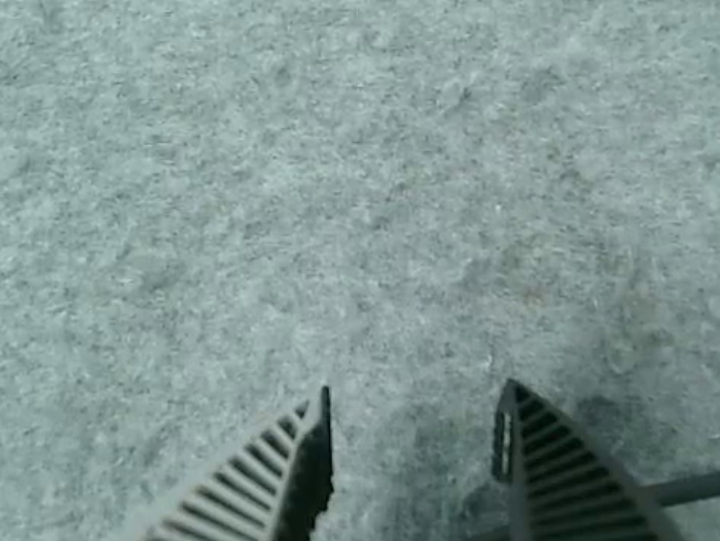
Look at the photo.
### So how far is the surface at (413,509) from the surface at (198,428)? (in m) Digits only.
0.064

### So how far is the surface at (521,410) from the surface at (411,383)? (in m) Digits only.
0.070

### So how far is the surface at (250,70) from the surface at (678,328)? (in m) Digits only.
0.177

### the surface at (521,410) or the surface at (198,428) nearer to camera
surface at (521,410)

